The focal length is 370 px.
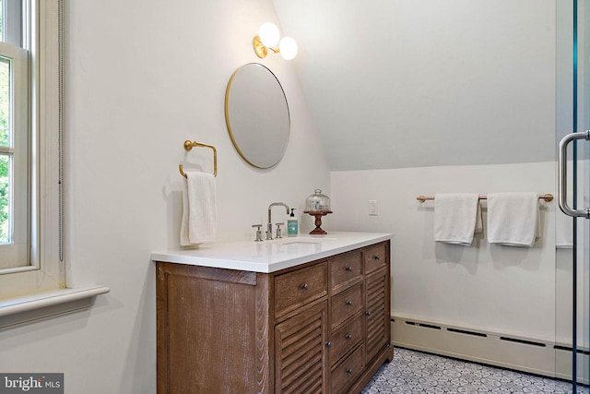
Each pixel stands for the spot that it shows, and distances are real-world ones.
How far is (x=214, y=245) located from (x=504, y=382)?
1817 millimetres

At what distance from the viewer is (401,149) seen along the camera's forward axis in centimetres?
263

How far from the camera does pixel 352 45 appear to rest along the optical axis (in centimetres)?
230

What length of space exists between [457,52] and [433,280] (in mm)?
1492

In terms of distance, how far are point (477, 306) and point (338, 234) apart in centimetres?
104

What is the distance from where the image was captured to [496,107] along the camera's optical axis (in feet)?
7.32

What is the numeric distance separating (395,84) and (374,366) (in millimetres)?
1721

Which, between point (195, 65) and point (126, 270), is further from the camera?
point (195, 65)

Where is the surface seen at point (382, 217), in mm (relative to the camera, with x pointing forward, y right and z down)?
(2791, 656, 153)

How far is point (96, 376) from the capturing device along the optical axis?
1.31 metres

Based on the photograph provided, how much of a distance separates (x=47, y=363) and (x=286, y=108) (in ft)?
5.92

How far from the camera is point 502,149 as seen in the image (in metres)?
2.34

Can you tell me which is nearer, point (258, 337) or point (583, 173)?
point (583, 173)

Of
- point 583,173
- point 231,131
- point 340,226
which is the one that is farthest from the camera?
point 340,226

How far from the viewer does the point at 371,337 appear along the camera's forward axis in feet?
6.87

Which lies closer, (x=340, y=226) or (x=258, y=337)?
(x=258, y=337)

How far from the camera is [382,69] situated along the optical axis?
234cm

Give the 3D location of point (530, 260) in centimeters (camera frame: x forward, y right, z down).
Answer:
(230, 146, 40)

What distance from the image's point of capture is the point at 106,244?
135 centimetres

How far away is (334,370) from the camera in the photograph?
167cm

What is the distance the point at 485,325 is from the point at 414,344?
19.0 inches

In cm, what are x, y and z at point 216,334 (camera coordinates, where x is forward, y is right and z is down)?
(134, -29, 50)

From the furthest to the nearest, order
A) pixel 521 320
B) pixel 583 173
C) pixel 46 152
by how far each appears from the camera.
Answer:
1. pixel 521 320
2. pixel 46 152
3. pixel 583 173
